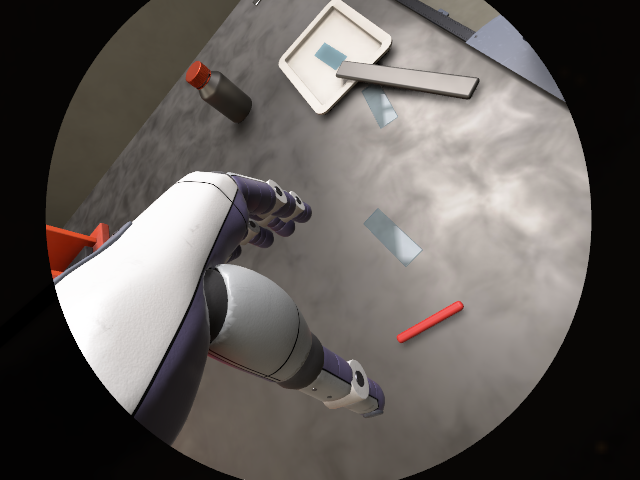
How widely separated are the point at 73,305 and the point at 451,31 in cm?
158.6

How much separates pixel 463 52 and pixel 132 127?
2.434m

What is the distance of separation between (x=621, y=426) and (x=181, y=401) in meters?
0.082

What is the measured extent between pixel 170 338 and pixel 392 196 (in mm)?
383

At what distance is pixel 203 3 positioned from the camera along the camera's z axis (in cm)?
195.2

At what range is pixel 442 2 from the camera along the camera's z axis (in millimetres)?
1417

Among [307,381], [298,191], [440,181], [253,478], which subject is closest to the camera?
[307,381]

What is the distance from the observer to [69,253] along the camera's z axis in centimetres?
83.3

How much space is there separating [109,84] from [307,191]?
218.3 cm

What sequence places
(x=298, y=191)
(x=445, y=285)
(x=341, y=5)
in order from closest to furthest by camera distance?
(x=445, y=285)
(x=298, y=191)
(x=341, y=5)

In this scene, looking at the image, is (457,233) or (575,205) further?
(457,233)

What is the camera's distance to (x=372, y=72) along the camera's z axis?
48.5 cm

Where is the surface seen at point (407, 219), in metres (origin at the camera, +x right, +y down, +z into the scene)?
(0.107, -0.025, 0.406)

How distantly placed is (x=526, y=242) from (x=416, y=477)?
37.0cm

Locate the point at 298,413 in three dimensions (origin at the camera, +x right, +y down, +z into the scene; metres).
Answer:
(-0.027, 0.216, 0.414)

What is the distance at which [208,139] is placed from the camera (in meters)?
0.726

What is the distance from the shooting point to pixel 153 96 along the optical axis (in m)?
2.204

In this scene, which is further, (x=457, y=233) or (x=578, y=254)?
(x=457, y=233)

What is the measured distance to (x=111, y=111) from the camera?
7.102ft

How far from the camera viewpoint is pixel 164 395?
0.071 meters

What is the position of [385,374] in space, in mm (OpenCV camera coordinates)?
(72, 148, 368)

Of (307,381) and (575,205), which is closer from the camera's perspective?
(307,381)

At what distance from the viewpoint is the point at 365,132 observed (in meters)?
0.483
